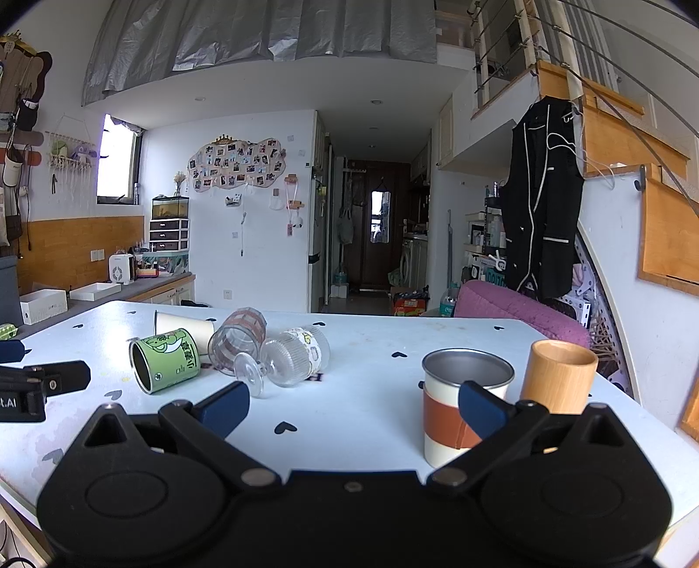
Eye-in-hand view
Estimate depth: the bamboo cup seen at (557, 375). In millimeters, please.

235 mm.

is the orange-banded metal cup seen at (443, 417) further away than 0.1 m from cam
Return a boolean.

True

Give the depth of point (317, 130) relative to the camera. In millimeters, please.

2557 mm.

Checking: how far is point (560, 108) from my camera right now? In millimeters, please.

708 mm.

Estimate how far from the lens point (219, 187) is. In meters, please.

2.546 m.

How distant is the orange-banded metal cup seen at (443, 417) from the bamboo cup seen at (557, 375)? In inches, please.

4.2 in.

